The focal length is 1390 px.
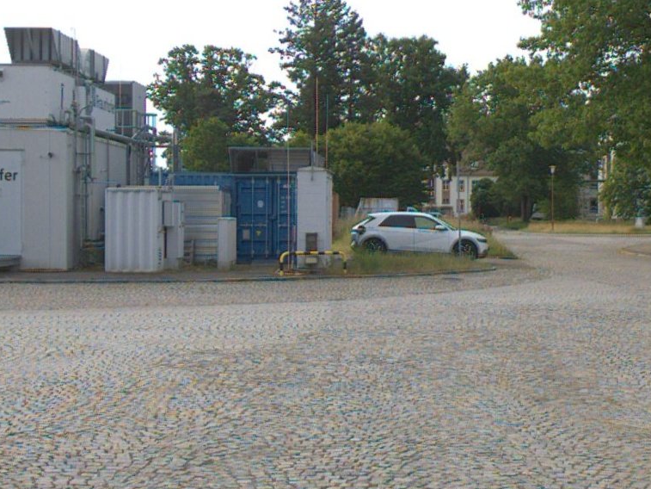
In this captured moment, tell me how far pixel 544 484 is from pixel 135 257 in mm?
28034

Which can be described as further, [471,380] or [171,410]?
[471,380]

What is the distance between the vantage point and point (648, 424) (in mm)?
11173

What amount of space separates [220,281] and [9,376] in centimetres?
2136

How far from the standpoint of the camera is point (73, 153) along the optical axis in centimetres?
3614

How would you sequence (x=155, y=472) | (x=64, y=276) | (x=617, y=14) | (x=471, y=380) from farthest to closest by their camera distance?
(x=617, y=14) > (x=64, y=276) > (x=471, y=380) > (x=155, y=472)

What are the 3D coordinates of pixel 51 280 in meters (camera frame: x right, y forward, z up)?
(-6.57, 33.69, -0.81)

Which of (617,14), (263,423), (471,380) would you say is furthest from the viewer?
(617,14)

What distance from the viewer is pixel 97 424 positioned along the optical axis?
10.5m

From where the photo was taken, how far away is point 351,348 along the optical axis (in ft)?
55.5

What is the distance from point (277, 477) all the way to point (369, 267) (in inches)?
1142

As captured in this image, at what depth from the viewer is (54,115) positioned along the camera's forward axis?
36092 millimetres

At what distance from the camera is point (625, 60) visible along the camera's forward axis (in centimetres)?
5724

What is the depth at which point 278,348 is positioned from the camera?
16.5m

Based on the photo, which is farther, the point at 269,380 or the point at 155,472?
the point at 269,380

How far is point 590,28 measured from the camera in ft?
187

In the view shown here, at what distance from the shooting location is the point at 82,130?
3659 cm

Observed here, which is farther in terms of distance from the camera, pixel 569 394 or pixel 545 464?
pixel 569 394

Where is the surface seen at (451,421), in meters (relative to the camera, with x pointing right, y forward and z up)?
(1.00, 10.91, -1.33)

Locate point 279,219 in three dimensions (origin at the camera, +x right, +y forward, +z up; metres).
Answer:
(-1.35, 41.42, 0.71)

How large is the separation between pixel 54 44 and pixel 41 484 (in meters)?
30.5

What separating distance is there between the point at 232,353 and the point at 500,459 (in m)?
7.08

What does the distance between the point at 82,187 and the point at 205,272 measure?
3866 mm
